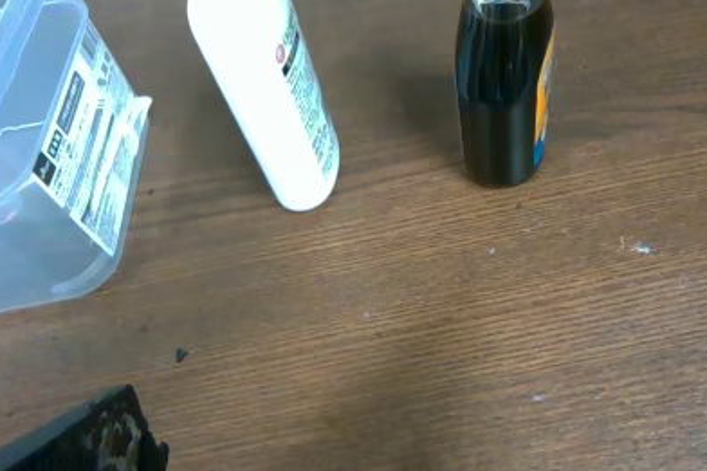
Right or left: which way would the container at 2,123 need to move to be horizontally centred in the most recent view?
right
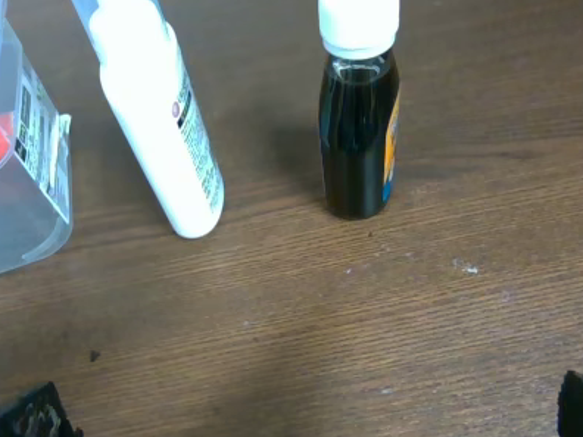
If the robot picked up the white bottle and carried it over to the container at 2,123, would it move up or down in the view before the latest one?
down
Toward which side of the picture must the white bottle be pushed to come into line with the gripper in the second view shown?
right
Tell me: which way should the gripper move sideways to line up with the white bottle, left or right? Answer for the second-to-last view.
left
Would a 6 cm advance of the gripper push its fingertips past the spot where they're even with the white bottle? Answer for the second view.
no
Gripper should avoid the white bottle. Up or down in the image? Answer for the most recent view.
down
